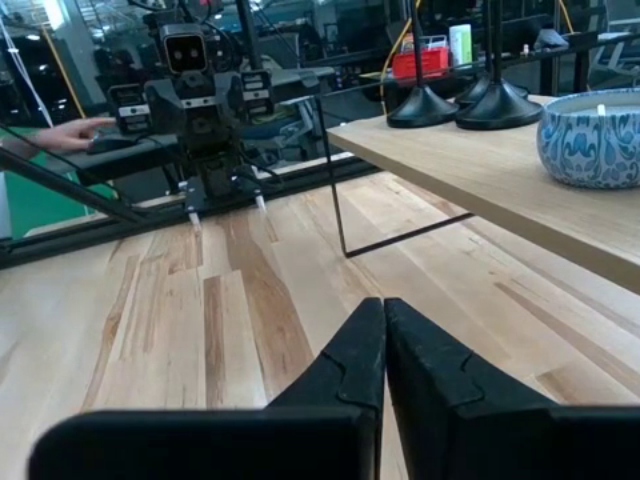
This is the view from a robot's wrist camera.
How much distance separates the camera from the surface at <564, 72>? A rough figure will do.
294cm or so.

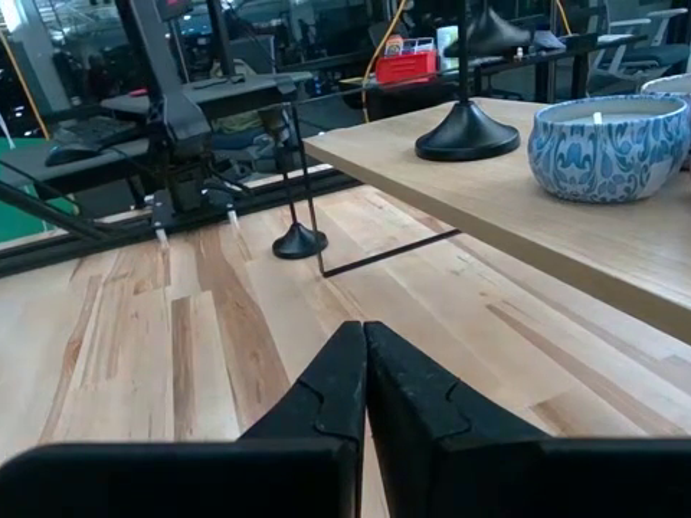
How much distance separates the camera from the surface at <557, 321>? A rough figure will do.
38cm or so.

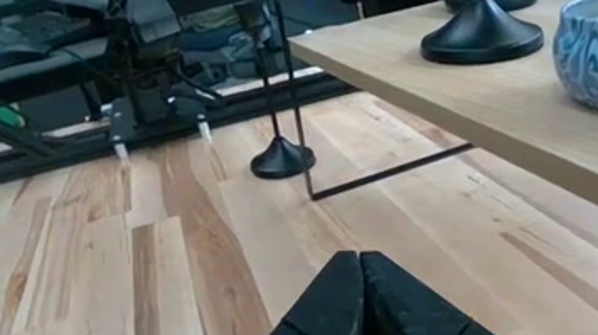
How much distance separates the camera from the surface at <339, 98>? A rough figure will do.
76cm or so.

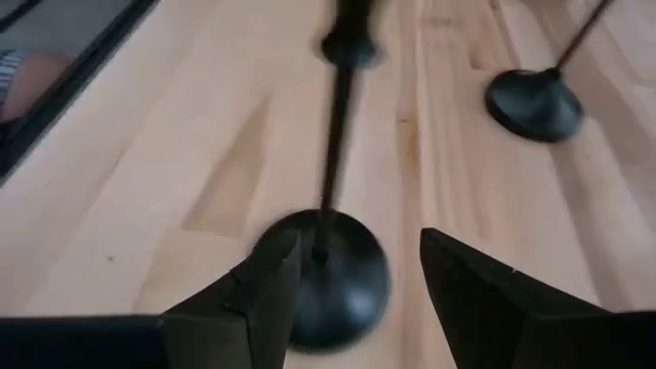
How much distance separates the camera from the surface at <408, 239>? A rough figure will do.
18cm or so.

